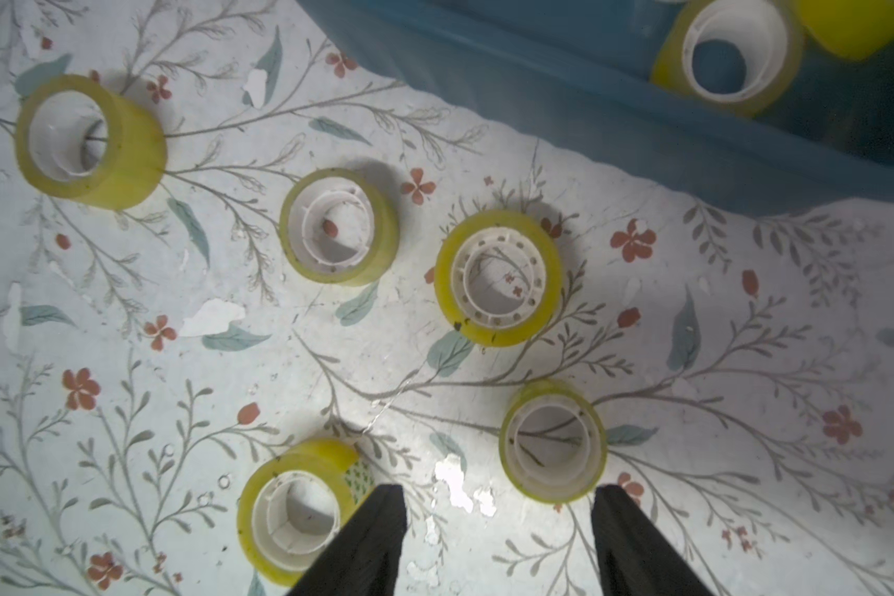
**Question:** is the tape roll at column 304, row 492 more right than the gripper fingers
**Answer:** No

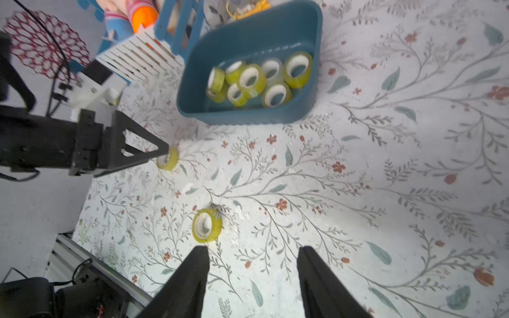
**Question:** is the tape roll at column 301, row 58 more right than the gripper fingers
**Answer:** Yes

